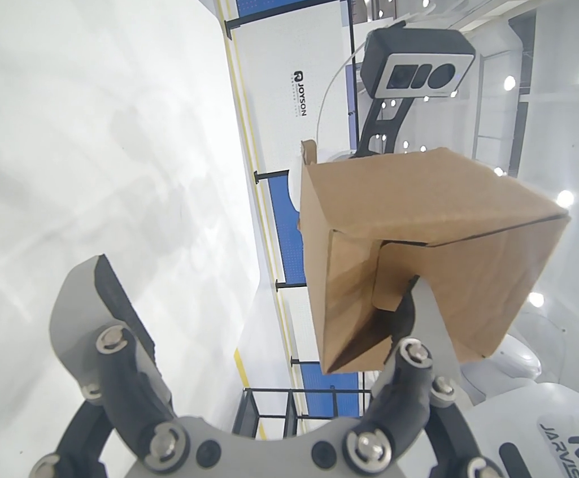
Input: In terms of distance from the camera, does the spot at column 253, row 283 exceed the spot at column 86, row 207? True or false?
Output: True.
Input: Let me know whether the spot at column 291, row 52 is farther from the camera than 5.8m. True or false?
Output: False.
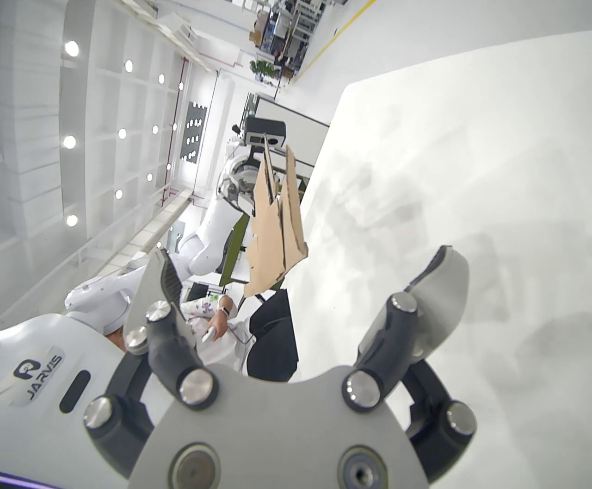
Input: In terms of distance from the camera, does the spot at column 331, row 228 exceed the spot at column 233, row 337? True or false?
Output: False.
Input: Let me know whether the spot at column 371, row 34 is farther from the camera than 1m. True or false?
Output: True.
